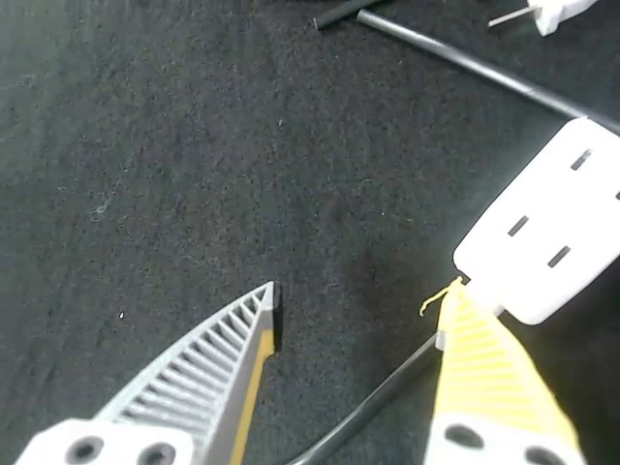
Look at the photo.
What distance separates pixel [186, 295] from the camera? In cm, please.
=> 17.8cm
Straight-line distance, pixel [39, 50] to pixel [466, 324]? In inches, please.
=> 10.2in
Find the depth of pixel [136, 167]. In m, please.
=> 0.201m
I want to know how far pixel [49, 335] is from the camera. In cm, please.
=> 20.4cm
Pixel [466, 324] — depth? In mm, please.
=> 114mm
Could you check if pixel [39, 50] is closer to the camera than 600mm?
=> yes
